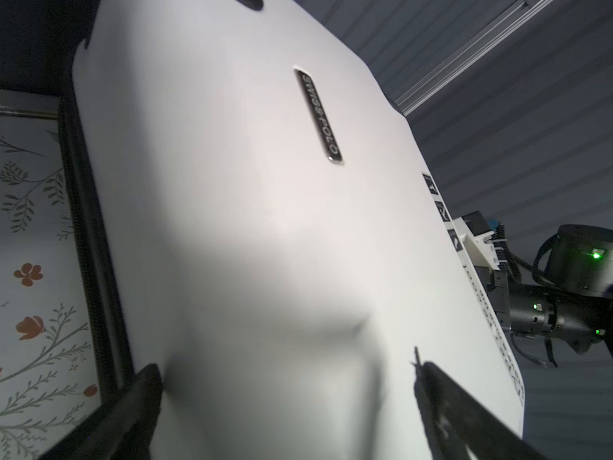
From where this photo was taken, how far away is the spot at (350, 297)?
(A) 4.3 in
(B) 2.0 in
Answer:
A
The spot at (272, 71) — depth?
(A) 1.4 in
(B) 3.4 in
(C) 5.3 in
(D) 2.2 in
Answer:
C
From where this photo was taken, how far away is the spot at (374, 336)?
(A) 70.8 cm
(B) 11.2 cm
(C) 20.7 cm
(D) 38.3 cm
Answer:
B
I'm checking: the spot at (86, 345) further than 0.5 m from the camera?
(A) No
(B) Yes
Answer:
A
